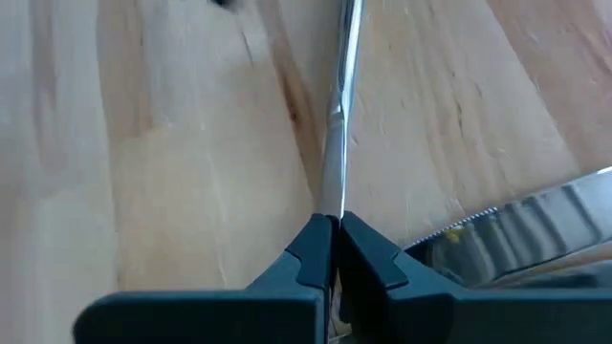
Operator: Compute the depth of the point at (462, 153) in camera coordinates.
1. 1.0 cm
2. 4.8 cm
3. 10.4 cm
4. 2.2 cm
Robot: 3
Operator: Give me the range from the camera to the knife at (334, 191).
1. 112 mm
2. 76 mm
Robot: 1
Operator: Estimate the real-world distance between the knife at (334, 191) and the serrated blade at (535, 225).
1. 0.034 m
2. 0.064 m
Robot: 2
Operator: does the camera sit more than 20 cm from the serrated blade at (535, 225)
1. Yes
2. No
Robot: 2
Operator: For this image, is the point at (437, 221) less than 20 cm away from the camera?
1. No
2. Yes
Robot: 2
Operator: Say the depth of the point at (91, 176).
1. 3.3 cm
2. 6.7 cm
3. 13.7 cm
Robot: 3
